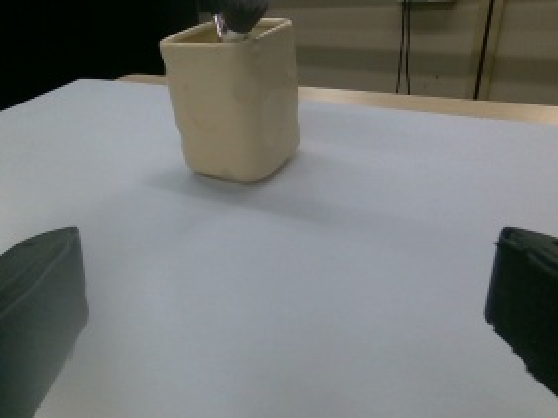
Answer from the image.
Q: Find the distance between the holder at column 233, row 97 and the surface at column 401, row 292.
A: ~16.5 cm
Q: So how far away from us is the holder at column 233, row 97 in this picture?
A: Around 29.1 cm.
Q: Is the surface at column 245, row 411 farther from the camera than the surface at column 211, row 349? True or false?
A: false
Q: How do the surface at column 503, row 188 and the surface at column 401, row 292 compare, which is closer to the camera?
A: The nearer one is the surface at column 401, row 292.
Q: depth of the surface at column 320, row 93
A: I'd say 56.5 cm.
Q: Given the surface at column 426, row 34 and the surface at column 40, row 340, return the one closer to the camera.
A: Looks like the surface at column 40, row 340.
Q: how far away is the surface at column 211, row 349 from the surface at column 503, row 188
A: Close to 22.6 cm.
